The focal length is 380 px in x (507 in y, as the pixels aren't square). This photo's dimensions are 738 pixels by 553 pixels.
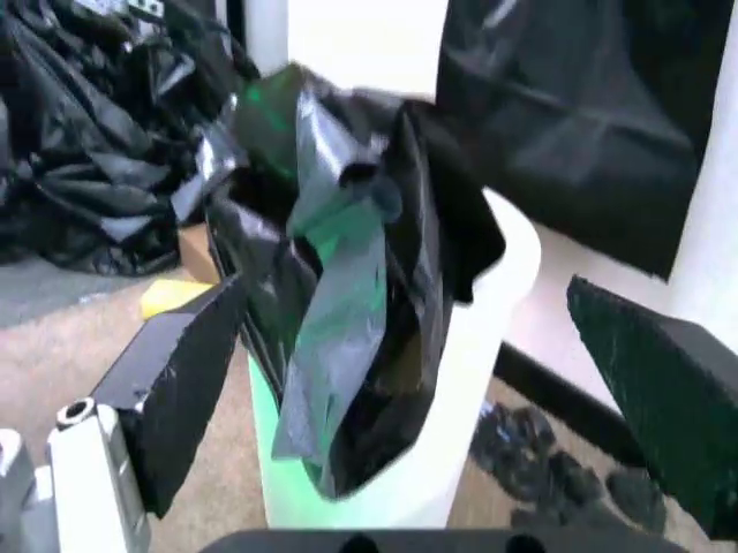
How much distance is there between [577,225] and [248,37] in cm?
106.7

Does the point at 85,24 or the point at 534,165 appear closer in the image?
the point at 534,165

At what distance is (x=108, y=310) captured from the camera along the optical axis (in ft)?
2.058

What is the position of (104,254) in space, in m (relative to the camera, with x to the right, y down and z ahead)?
(-0.501, -0.038, 0.719)

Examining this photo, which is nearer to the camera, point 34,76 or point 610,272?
point 610,272

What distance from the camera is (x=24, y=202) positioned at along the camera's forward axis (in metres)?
0.711

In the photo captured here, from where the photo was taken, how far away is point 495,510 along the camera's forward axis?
16.95 inches

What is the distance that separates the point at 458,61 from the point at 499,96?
0.228 feet

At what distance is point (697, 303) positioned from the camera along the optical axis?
1.394 ft

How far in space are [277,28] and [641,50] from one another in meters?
0.948

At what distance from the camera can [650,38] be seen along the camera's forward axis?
35.5 cm

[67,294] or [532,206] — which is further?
[67,294]

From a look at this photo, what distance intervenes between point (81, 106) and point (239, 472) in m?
0.681

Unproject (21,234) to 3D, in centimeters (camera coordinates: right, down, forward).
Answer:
(-65.2, -6.6, 70.8)

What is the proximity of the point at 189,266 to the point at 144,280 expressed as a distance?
3.19 inches

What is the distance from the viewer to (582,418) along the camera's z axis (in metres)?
0.528

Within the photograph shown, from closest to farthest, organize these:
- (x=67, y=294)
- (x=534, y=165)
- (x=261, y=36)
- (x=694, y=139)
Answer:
(x=694, y=139), (x=534, y=165), (x=67, y=294), (x=261, y=36)

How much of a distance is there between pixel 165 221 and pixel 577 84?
0.730m

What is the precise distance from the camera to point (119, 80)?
76.9 centimetres

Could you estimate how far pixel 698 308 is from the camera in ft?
1.396

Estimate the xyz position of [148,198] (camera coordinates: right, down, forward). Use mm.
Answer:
(-440, -125, 761)

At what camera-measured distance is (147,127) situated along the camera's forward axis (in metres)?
0.778

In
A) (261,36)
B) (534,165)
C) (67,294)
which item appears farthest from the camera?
(261,36)
